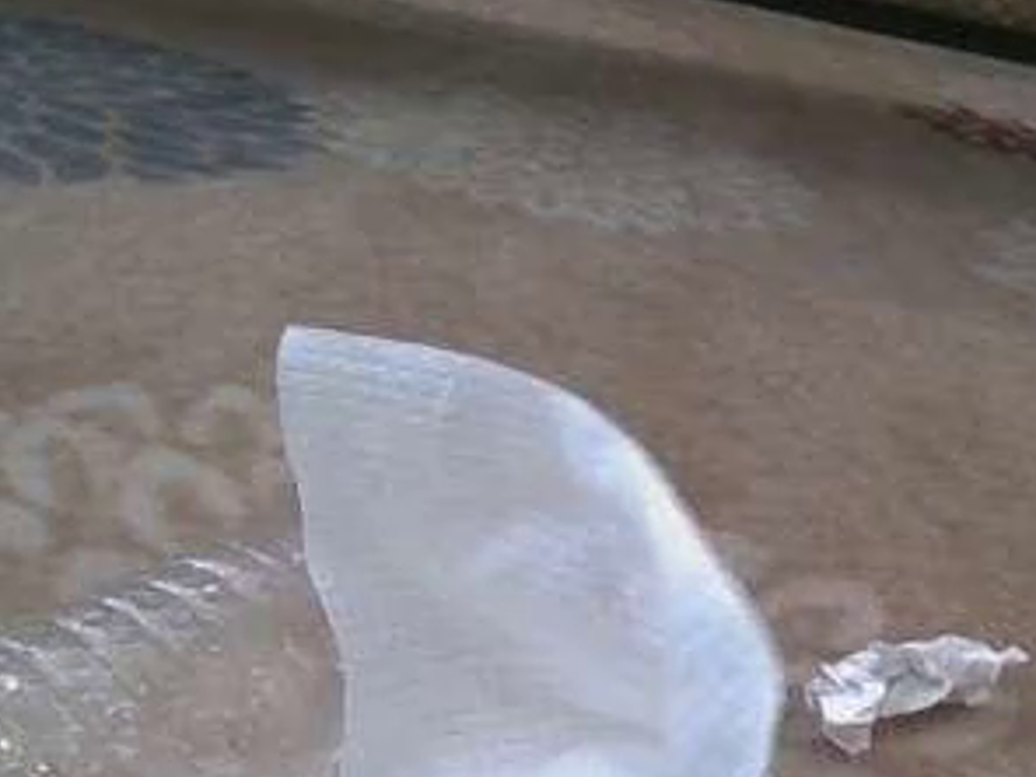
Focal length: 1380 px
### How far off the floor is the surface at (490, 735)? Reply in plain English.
It's 47 millimeters up.

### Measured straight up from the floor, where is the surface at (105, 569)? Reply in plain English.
Its height is 0 millimeters.

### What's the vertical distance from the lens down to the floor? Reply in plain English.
The camera is at 207 millimeters.

